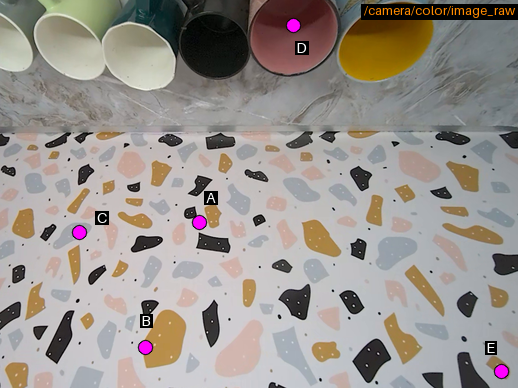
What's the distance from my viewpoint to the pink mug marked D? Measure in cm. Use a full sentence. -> Looking through the camera, the pink mug marked D is about 36 cm away.
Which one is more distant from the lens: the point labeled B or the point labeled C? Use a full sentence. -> Of the two, the point labeled B and the point labeled C, the farther is the point labeled C.
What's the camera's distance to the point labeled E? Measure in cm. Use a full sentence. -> The point labeled E lies at roughly 42 cm from the camera.
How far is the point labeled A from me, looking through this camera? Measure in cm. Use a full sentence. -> Measured from the camera, the point labeled A is 51 cm away.
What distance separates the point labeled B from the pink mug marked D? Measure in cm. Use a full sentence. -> The actual distance between the point labeled B and the pink mug marked D is close to 43 cm.
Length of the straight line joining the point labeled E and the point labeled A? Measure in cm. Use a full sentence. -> A straight line from the point labeled E to the point labeled A would be 39 cm long.
